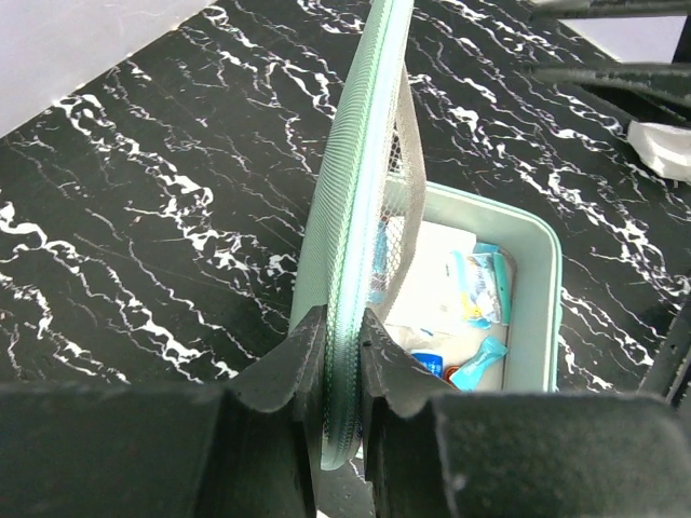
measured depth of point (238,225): 45.6 cm
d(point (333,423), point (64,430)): 9.9 cm
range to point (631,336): 47.5 cm
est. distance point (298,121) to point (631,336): 46.2 cm
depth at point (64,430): 3.2 cm
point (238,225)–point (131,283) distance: 12.2 cm
